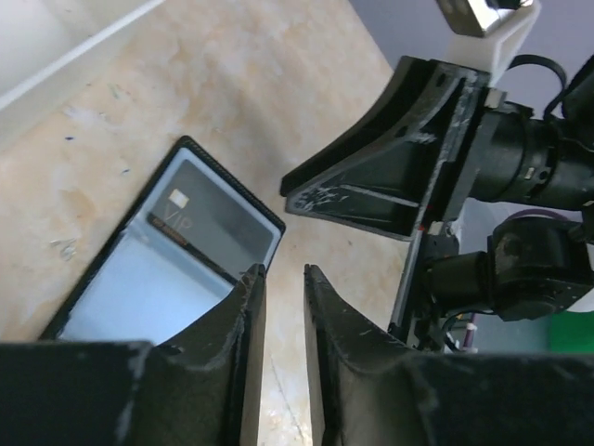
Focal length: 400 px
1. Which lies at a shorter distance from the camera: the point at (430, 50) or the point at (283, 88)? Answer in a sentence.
Pretty sure it's the point at (283, 88).
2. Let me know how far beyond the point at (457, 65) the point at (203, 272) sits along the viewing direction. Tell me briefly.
Estimated 3.7 centimetres.
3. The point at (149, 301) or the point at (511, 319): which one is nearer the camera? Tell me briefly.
Going with the point at (149, 301).
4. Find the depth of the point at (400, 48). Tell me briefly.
Maybe 57.0 centimetres.
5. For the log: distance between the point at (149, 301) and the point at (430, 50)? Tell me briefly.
About 54.3 centimetres apart.
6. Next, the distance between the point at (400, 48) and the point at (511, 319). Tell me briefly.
38.8 centimetres
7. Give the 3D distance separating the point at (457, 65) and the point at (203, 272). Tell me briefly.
Best guess: 18.4 centimetres.
